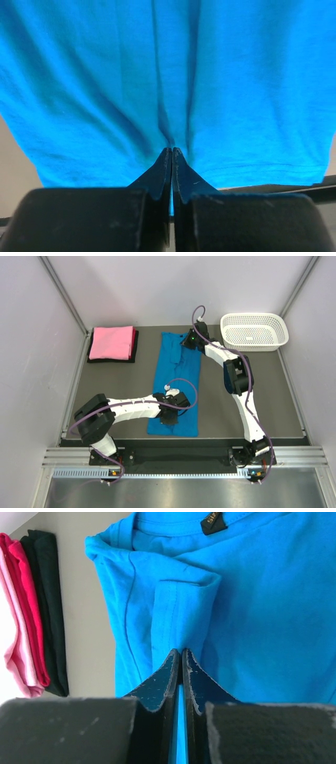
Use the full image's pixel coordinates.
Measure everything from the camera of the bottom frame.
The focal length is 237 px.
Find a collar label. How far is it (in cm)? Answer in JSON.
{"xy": [213, 519], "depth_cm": 15.8}
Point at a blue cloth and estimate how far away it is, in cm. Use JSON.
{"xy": [176, 614], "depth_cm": 16.6}
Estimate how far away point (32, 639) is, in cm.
32.8
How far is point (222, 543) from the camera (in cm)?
15.5
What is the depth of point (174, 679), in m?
0.095
